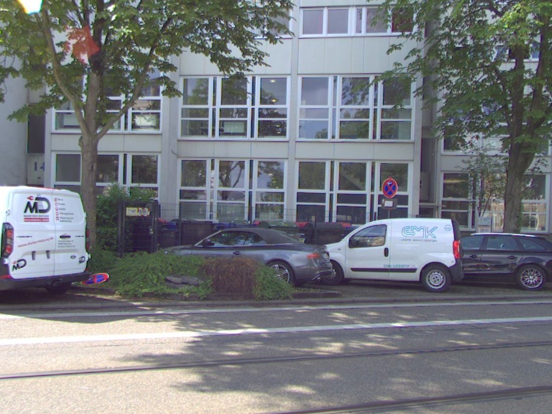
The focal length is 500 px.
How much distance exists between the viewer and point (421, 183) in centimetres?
2751

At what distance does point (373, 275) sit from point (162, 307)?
6.36m

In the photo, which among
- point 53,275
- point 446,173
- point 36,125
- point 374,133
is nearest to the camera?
point 53,275

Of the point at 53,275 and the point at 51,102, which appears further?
the point at 51,102

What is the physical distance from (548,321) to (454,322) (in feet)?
4.97

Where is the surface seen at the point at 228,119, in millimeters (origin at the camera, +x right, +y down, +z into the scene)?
(-2304, -3950, 23608)

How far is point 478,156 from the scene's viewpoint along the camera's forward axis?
26.7 meters

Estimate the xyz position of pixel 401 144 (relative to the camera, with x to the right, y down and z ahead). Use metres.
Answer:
(5.49, -2.64, 22.97)

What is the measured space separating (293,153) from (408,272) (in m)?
11.7

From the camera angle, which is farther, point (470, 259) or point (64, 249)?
point (470, 259)

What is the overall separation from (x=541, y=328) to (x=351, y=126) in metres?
20.8

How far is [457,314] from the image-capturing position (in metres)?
8.44

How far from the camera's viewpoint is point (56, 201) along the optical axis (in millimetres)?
8321

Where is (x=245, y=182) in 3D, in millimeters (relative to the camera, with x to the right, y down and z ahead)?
(-1492, -1102, 23181)

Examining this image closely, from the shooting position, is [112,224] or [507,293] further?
[112,224]

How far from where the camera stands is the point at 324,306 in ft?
29.3

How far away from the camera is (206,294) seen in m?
9.25

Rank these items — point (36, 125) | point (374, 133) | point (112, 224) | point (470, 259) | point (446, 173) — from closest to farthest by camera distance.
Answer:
point (470, 259), point (112, 224), point (374, 133), point (36, 125), point (446, 173)

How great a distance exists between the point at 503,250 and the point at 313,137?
11089 millimetres

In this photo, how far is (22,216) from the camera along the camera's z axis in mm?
7719

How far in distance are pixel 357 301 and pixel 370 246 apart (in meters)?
3.06

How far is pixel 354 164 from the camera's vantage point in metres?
27.5

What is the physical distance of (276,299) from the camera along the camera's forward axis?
9497mm
